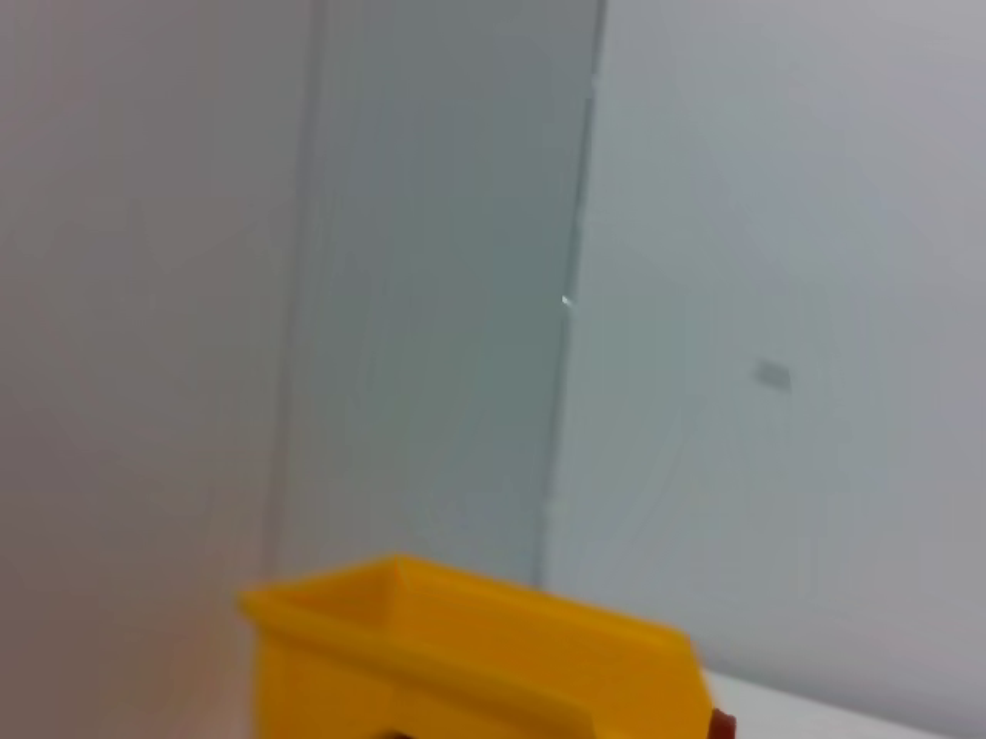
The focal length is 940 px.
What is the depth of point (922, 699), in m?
0.78
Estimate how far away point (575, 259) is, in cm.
91.1
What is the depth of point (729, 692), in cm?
77.8
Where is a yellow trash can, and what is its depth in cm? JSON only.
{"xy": [422, 676], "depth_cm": 40.9}
